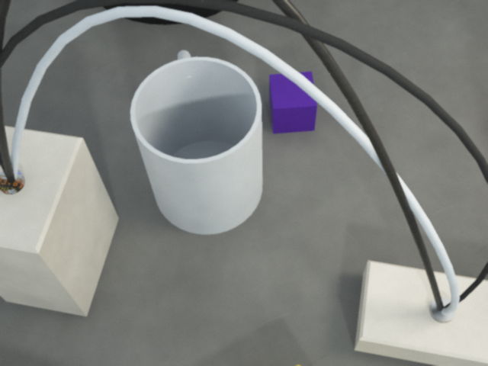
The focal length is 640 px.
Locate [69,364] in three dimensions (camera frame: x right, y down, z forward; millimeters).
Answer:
(-127, 132, 469)

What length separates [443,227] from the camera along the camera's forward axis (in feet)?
1.69

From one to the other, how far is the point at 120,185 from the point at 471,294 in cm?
29.0

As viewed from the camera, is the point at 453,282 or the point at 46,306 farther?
the point at 46,306

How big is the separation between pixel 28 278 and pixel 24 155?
0.271ft

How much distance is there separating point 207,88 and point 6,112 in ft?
0.69

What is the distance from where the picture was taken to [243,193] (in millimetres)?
484

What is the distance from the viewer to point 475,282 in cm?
39.1

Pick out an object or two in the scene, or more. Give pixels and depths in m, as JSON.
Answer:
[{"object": "mug", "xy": [197, 128], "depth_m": 0.541}]

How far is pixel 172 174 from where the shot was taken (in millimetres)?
441

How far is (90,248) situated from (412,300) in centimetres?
23.4

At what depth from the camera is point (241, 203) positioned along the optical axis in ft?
1.62

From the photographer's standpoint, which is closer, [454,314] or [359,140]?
[359,140]

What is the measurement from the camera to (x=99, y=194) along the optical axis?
1.547 feet

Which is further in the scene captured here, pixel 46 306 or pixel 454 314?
pixel 46 306

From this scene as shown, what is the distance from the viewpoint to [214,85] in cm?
49.0

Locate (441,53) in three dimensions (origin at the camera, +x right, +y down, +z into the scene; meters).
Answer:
(0.184, -0.121, 0.603)

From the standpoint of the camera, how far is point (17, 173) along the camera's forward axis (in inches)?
15.69
